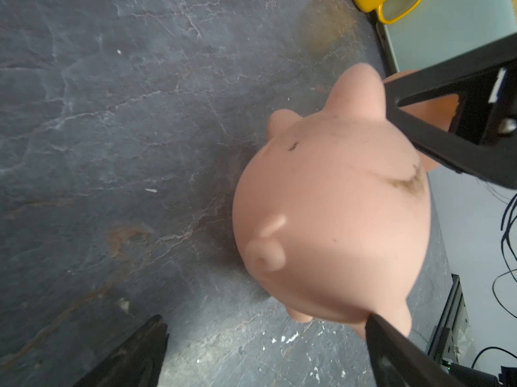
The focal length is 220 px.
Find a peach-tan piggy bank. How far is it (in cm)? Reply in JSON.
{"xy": [332, 205], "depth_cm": 8.0}
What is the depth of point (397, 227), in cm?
8.3
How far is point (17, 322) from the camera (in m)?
0.08
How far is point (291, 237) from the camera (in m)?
0.08
